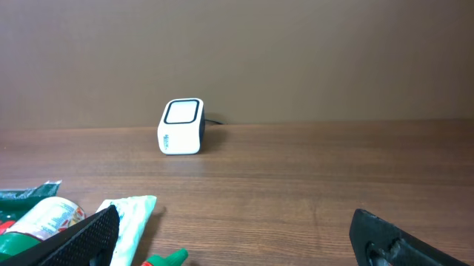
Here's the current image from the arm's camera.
<question>Before grasping the teal packet at (18,199), should you move the gripper right? Yes or no?</question>
<answer>no</answer>
<question>How far must you still advance to be level with the teal packet at (18,199) in centimeters?</question>
<answer>about 22.1 cm</answer>
